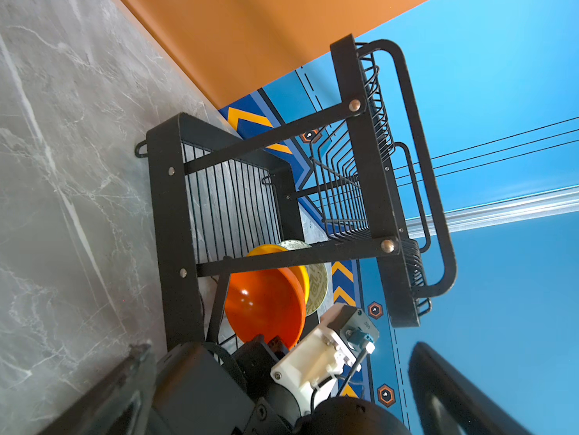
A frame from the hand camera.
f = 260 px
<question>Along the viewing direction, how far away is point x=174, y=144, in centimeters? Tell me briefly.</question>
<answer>Somewhere near 27.9 cm.</answer>
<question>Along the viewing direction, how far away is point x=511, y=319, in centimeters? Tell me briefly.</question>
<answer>Somewhere near 64.4 cm.</answer>
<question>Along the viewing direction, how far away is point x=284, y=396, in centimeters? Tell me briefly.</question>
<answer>Somewhere near 21.4 cm.</answer>
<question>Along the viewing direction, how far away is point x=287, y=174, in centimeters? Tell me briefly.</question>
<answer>Somewhere near 51.7 cm.</answer>
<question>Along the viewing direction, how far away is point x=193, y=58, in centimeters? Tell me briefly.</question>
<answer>Somewhere near 40.1 cm.</answer>
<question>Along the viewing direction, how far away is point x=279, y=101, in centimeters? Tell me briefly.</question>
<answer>Somewhere near 46.6 cm.</answer>
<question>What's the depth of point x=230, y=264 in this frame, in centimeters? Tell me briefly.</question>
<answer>The depth is 25.7 cm.</answer>
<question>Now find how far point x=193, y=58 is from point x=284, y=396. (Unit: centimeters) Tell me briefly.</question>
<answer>It comes to 43.7 cm.</answer>
